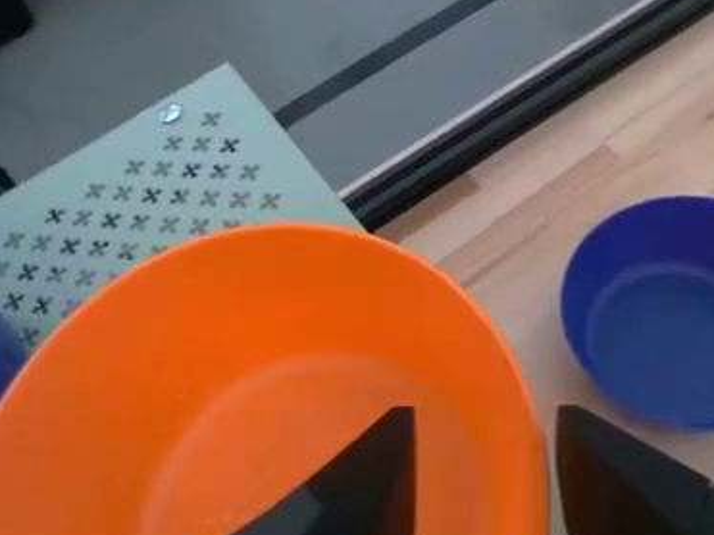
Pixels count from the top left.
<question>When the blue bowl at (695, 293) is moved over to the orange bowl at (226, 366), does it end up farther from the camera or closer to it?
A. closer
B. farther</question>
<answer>A</answer>
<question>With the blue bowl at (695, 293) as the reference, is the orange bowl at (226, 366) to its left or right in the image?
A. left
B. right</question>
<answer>A</answer>
